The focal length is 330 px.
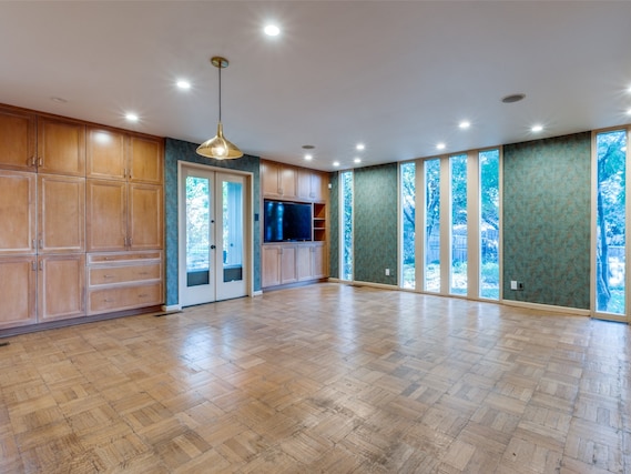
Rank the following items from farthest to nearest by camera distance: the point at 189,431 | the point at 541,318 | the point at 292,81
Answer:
the point at 541,318, the point at 292,81, the point at 189,431

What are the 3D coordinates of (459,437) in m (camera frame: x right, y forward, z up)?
(0.81, 1.87, -1.13)

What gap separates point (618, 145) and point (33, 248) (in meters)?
7.33

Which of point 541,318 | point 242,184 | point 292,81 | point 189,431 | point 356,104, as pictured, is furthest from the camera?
point 242,184

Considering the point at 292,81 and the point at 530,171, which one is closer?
the point at 292,81

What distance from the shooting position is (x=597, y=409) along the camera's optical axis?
2153 millimetres

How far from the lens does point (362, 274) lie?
7215 mm

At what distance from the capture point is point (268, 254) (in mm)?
6527

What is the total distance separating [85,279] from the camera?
166 inches

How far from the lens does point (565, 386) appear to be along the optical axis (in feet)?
8.06

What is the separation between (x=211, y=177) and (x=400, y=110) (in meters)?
3.25

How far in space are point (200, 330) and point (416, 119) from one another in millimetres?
3655

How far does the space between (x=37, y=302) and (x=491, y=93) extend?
17.9ft

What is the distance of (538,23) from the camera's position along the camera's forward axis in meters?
2.19

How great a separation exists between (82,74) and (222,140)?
4.56 ft

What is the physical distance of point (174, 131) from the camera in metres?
4.60

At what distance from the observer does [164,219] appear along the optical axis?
491 cm

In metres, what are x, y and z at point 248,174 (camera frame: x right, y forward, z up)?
(-1.20, 6.02, 1.12)

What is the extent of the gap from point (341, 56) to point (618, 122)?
390 cm

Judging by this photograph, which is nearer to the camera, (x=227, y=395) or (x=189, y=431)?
(x=189, y=431)

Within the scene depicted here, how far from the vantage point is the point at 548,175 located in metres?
4.82

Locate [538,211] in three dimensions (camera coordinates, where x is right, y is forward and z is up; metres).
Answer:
(3.31, 4.90, 0.38)

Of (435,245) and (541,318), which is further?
(435,245)
